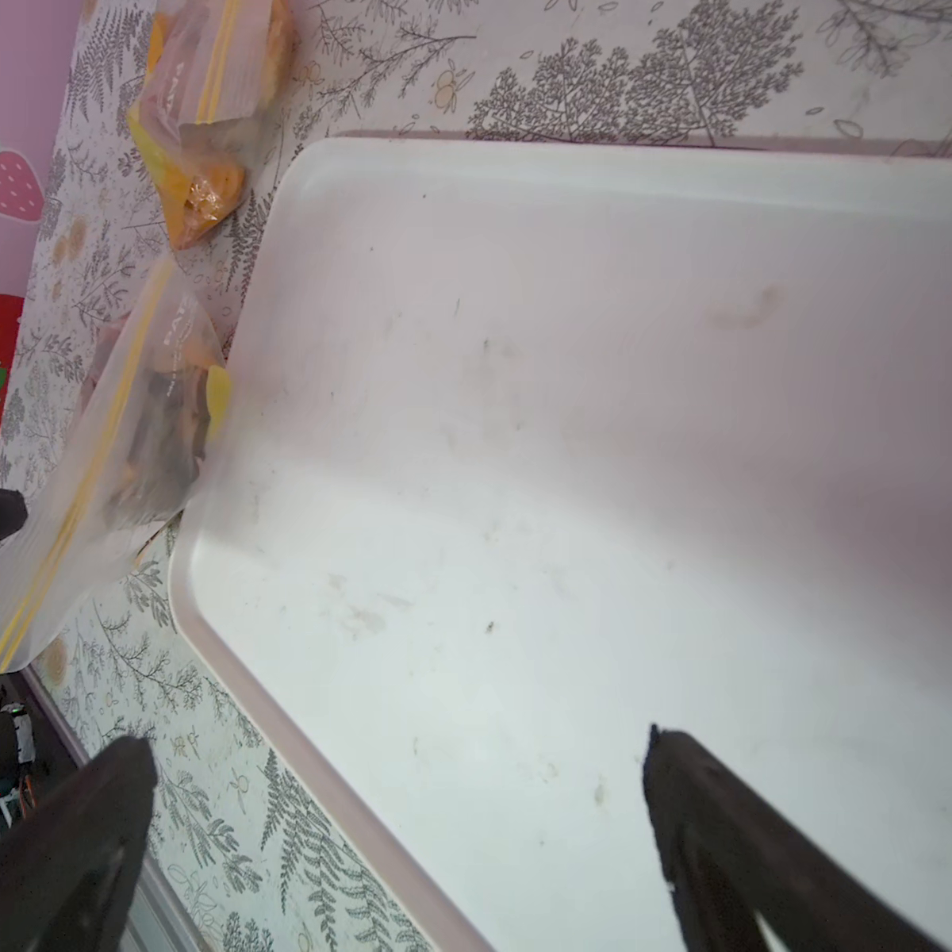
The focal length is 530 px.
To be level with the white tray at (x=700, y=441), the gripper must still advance 9.2 centimetres.
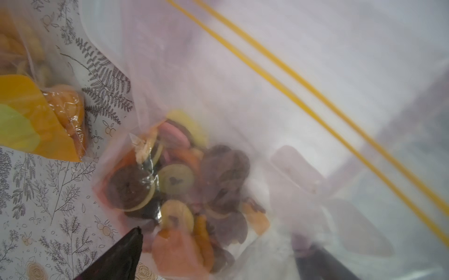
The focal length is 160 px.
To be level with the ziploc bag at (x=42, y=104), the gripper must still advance 7.4 centimetres.
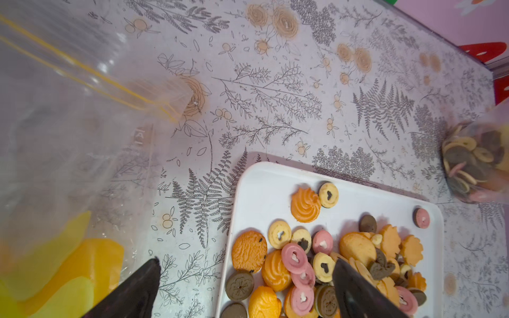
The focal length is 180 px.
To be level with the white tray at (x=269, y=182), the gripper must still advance 11.8 centimetres.
